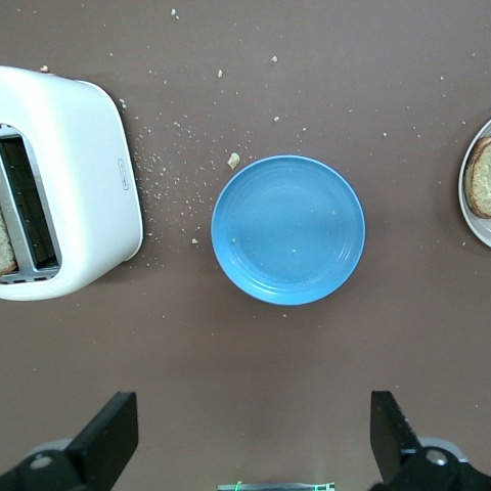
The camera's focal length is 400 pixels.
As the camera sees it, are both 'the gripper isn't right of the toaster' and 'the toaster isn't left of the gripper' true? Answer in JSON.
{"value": "no"}
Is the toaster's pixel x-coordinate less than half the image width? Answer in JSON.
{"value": "yes"}
